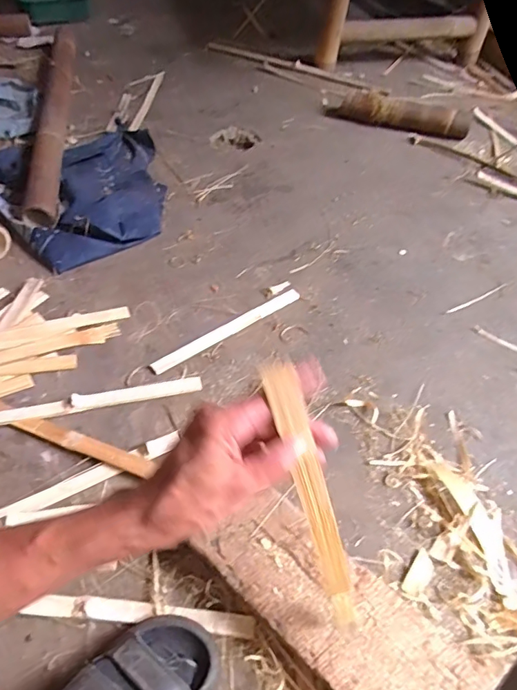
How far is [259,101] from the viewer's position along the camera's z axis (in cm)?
133.4

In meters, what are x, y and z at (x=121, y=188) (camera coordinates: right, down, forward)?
(-0.310, -0.354, 1.060)

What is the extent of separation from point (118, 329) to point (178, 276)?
0.543ft

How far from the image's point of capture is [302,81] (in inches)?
55.47

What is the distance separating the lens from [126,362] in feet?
2.571

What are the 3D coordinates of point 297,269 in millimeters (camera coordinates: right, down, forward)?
(78, -151, 946)

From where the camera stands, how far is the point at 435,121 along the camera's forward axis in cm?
123.2

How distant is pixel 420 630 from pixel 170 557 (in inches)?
11.76

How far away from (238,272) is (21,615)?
0.637 metres

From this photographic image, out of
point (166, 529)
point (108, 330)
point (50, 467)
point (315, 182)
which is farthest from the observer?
point (315, 182)

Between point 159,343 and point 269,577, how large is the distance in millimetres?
417

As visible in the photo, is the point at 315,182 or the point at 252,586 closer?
the point at 252,586

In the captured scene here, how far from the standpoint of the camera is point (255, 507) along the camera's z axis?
58.6 cm

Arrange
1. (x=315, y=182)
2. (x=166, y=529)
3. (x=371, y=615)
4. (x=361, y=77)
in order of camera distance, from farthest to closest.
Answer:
(x=361, y=77) > (x=315, y=182) > (x=371, y=615) > (x=166, y=529)

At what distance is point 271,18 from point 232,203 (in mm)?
912

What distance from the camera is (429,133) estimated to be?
4.098ft

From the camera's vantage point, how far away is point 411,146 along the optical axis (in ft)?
4.012

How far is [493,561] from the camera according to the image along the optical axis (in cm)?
61.2

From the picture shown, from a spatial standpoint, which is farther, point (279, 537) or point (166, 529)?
point (279, 537)

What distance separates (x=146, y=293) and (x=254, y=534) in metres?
0.481

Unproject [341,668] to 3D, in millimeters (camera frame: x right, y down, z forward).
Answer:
(86, 335, 498)

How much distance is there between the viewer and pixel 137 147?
3.904ft

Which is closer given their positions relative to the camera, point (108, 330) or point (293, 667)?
point (293, 667)
